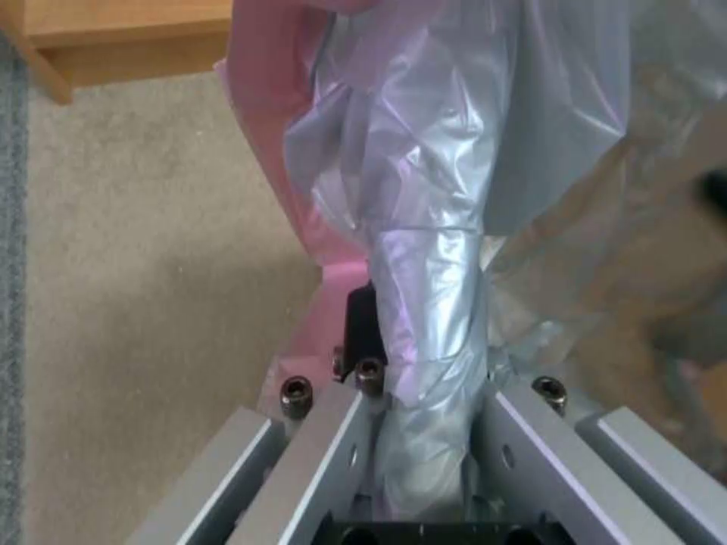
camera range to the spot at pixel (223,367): 364 mm
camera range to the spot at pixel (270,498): 68 mm
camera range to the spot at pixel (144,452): 335 mm
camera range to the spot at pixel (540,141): 118 mm
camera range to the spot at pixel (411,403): 92 mm
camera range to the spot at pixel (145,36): 367 mm
